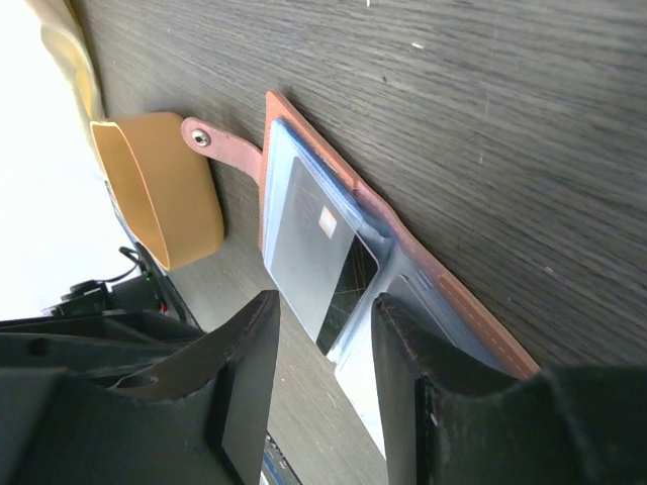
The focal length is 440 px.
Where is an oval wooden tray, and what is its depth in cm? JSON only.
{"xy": [156, 186], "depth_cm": 24.6}
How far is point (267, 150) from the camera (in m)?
0.184
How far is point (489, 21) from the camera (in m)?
0.092
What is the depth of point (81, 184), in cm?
81.4
